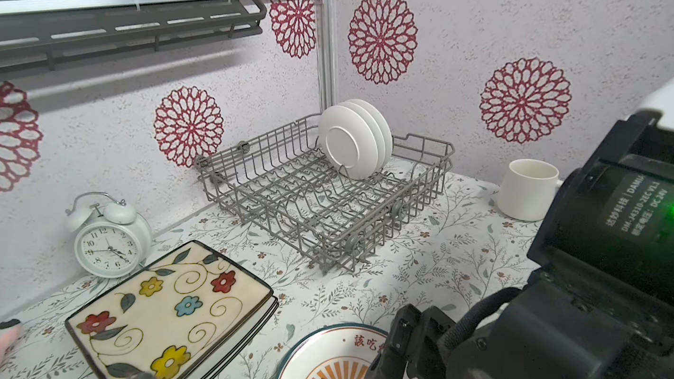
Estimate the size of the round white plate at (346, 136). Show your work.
Physical size ≈ 18.2 cm
Edges: (329, 107), (366, 176)
Apparent size = sqrt((366 - 329)^2 + (176 - 107)^2) = 78 px
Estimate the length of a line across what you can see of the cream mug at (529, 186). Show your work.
Physical size ≈ 11.9 cm
Edges: (515, 218), (541, 161)
Apparent size = sqrt((541 - 515)^2 + (218 - 161)^2) = 63 px
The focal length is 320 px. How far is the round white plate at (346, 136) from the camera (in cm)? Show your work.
Depth = focal length * physical size / apparent size = 320 * 18.2 / 78 = 74.7 cm
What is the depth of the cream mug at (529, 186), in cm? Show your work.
Depth = focal length * physical size / apparent size = 320 * 11.9 / 63 = 60.4 cm
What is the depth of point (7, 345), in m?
0.44
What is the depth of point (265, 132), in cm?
90.3
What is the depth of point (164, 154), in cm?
70.5
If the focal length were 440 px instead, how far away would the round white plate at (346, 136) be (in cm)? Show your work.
Depth = focal length * physical size / apparent size = 440 * 18.2 / 78 = 102.7 cm
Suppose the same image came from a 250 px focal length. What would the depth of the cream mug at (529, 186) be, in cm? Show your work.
Depth = focal length * physical size / apparent size = 250 * 11.9 / 63 = 47.2 cm
